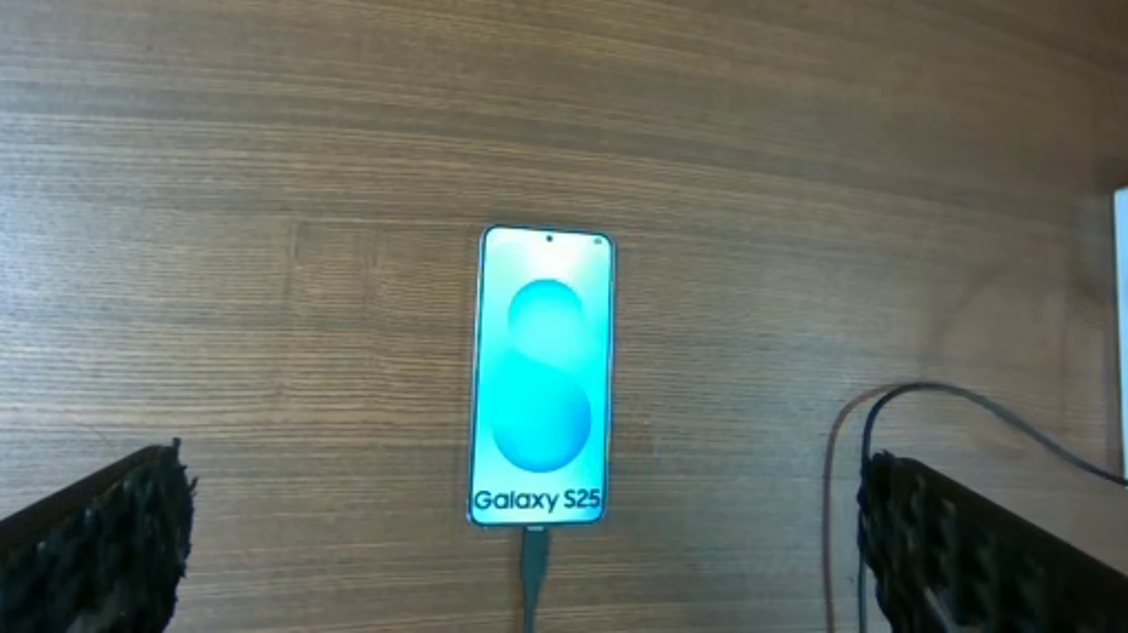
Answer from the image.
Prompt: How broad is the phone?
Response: 69 mm

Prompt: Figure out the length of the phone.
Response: 146 mm

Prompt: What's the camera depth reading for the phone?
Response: 364 mm

